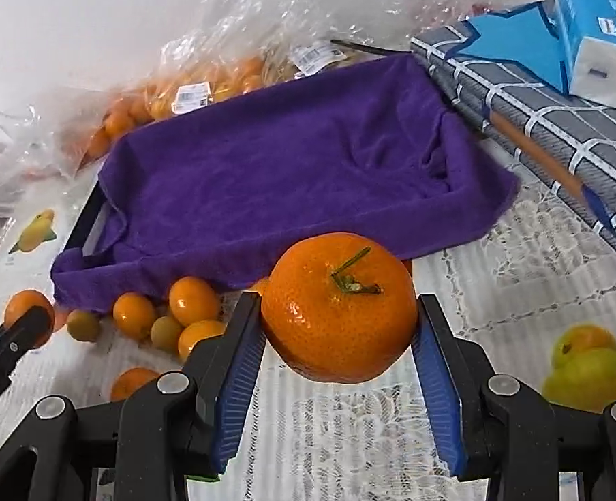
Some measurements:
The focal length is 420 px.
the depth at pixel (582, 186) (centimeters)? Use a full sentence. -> The camera is separated from pixel (582, 186) by 21.0 cm.
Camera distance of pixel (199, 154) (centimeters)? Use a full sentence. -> Relative to the camera, pixel (199, 154) sits at a depth of 41.1 cm.
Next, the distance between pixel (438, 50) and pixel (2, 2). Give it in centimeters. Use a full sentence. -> In the real scene, pixel (438, 50) and pixel (2, 2) are separated by 64.4 cm, point to point.
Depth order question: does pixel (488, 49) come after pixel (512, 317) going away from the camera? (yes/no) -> Yes
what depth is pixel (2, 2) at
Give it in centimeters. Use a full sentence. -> Along the camera's viewing axis, pixel (2, 2) is 43.7 cm out.
